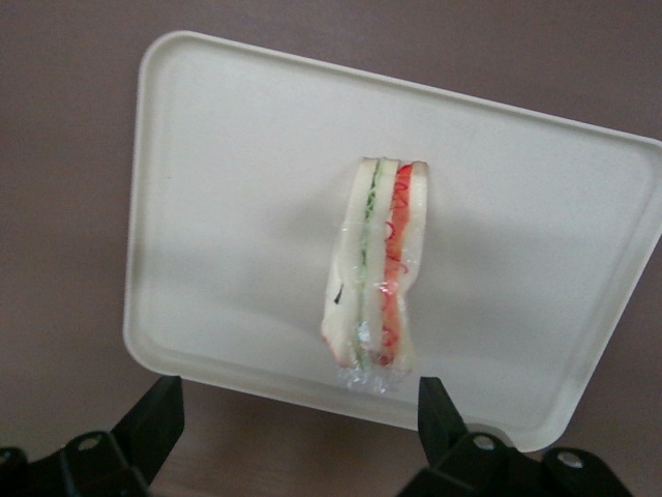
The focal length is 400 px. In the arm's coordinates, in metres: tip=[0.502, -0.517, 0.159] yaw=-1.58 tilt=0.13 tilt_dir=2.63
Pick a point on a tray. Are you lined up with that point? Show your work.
Tray: at (228, 186)
Spot straight below the gripper: (324, 286)
Gap right in the image ≈ -0.075 m
Gap up in the image ≈ 0.062 m
Image right, in the arm's axes = (cos(yaw), sin(yaw)) = (cos(-1.58), sin(-1.58)) = (-0.009, -1.000)
Image up, in the arm's axes = (-sin(yaw), cos(yaw)) = (1.000, -0.009)
Move = gap right × image right + gap up × image up = -0.075 × (-0.009, -1.000) + 0.062 × (1.000, -0.009) = (0.063, 0.074) m
Target = tip + move = (0.502, -0.517) + (0.063, 0.074) = (0.565, -0.443) m
Distance to move = √(0.063² + 0.074²) = 0.097 m
Lined up (within 0.02 m)? 0.097 ≥ 0.02, so no
